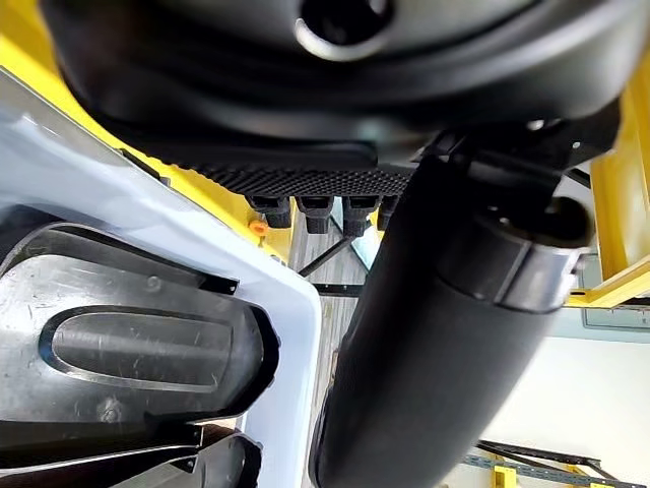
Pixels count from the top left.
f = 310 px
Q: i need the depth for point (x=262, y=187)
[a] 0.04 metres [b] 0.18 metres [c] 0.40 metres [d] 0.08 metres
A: d
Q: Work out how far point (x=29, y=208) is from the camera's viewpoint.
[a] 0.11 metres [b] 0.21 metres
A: b
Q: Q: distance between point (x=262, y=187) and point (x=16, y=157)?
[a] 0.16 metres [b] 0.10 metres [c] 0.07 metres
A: a
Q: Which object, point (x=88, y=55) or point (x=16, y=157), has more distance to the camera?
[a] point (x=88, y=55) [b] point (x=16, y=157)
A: b
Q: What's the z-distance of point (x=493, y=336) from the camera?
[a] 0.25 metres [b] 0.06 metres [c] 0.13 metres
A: b
